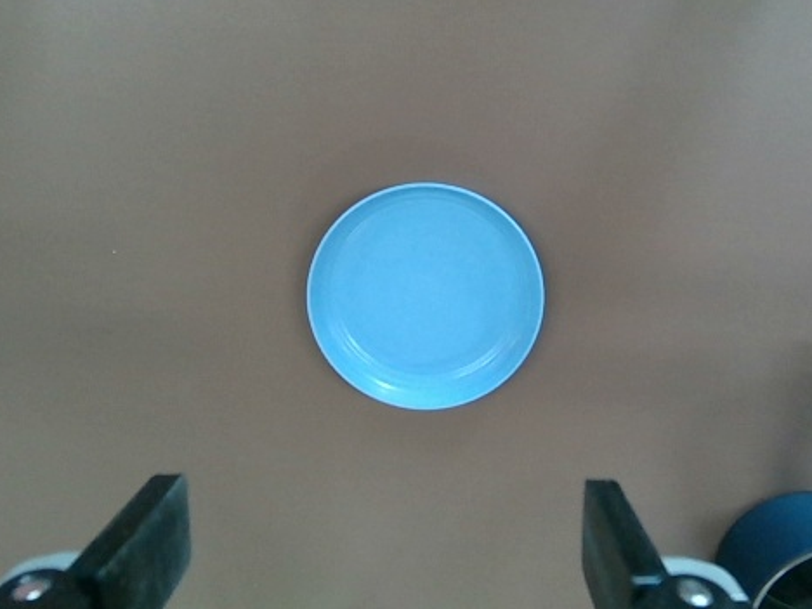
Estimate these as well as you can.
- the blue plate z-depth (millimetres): 579
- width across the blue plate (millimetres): 201
